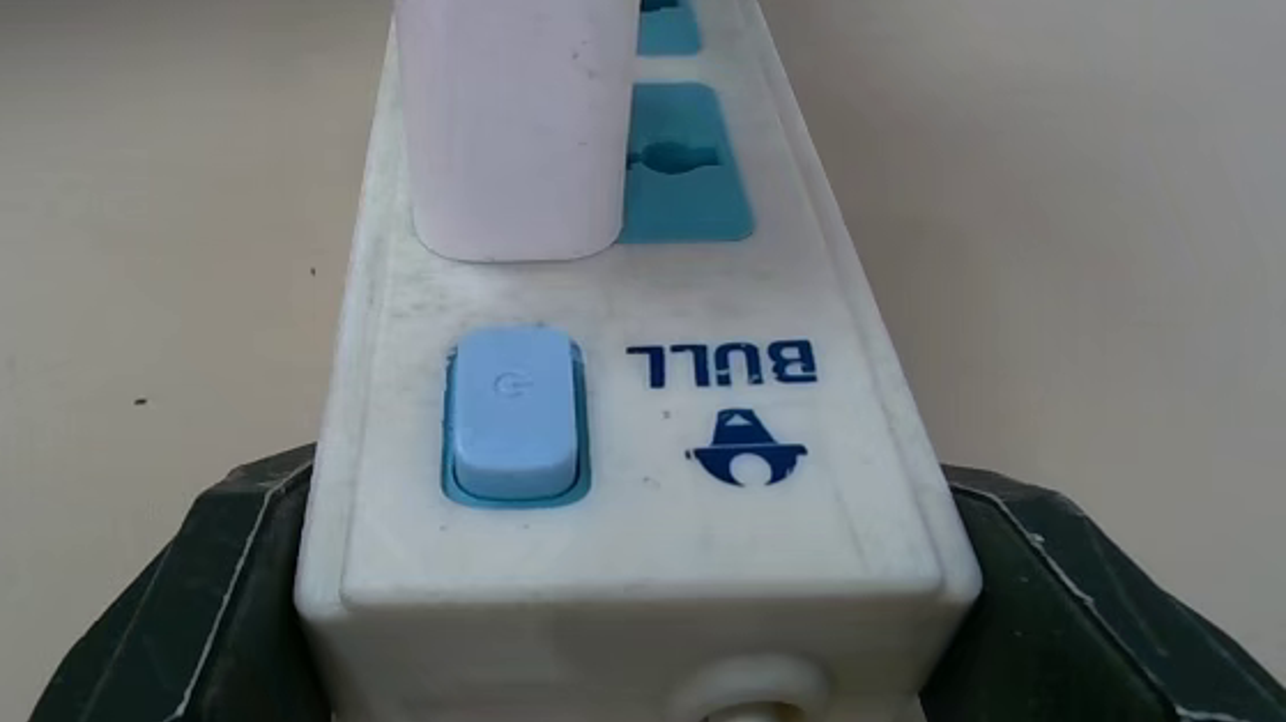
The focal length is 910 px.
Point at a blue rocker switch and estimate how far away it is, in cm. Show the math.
Pixel: (511, 378)
Edges: (449, 413), (576, 413)
Span in the image = 576 - 449 = 127 px
Real span ≈ 1.1 cm
Distance = focal length · real span / span in the image = 910 · 1.1 / 127 = 7.9 cm
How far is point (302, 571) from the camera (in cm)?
7.3
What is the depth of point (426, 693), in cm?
7.8
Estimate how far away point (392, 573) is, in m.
0.07
